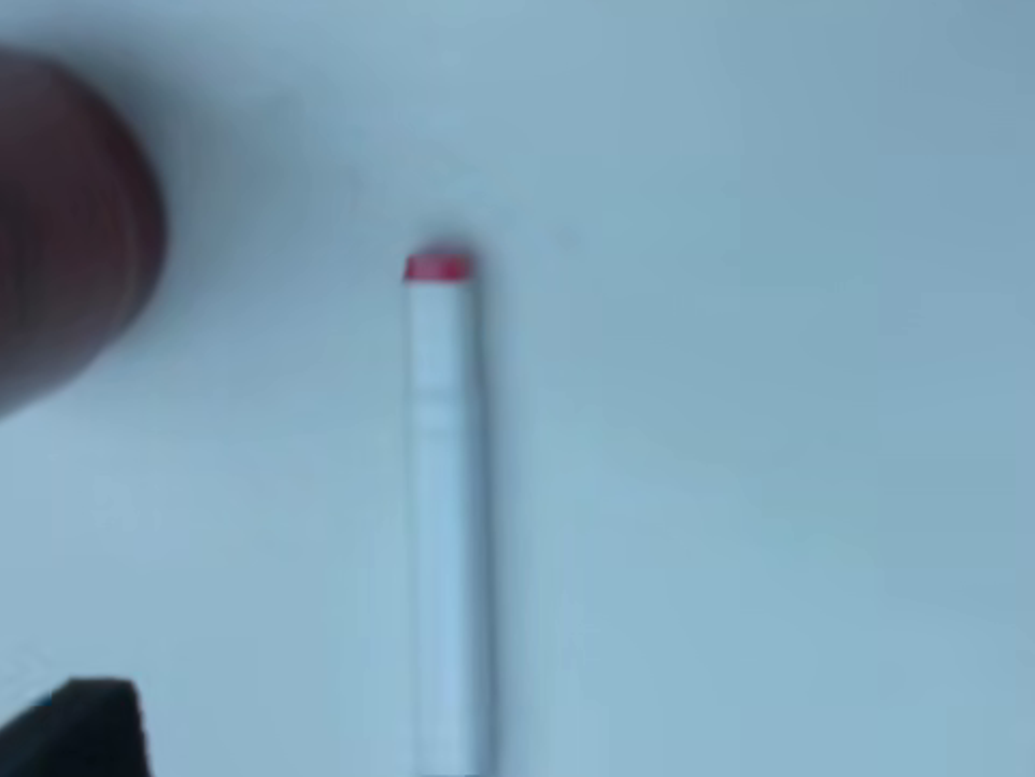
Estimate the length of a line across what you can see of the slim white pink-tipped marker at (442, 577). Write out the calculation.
True span ≈ 1.8 cm
Edge pixels: (412, 578), (494, 576)
Apparent span = √((494 − 412)² + (578 − 576)²) = 82 px
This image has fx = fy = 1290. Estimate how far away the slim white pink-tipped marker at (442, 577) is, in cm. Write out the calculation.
Depth = focal length × true span ÷ apparent span = 1290 × 1.8 ÷ 82 = 28.3 cm
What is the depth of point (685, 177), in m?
0.267
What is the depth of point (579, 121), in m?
0.265
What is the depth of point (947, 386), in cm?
27.4
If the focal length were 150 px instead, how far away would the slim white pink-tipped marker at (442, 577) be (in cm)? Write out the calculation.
Depth = focal length × true span ÷ apparent span = 150 × 1.8 ÷ 82 = 3.3 cm
